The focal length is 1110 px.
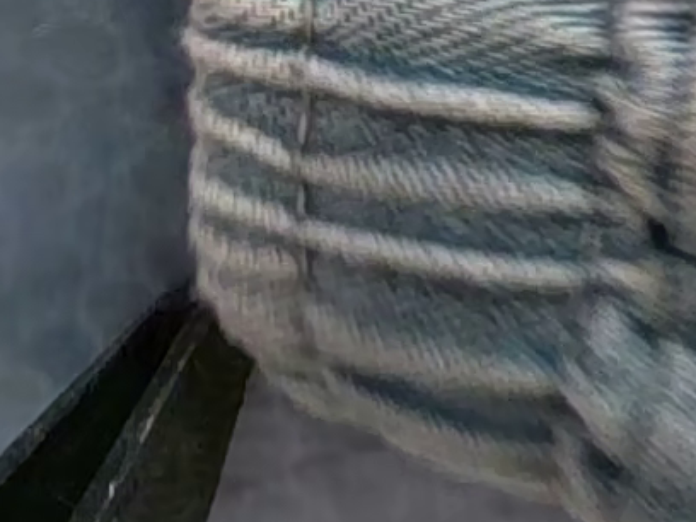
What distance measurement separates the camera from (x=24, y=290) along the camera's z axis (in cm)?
12.5

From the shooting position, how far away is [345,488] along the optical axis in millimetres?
139

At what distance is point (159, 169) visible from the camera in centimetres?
12.7

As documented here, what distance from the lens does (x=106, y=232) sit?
4.97 inches

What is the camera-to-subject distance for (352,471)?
0.457ft

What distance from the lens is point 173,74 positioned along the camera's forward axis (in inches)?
4.97
